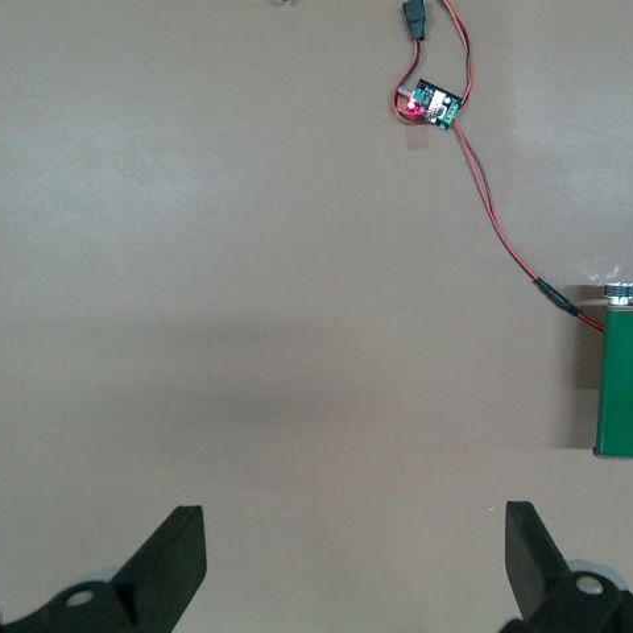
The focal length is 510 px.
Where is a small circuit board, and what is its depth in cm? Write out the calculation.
Position in the image: (437, 104)
Opposite edges: (412, 94), (454, 115)
Apparent size = √((454 − 412)² + (115 − 94)²) = 47 px
Physical size ≈ 4.9 cm
Depth = focal length × physical size / apparent size = 510 × 4.9 / 47 = 53.2 cm
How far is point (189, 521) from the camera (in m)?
0.14
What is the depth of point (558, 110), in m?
0.53
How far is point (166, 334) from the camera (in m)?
0.59
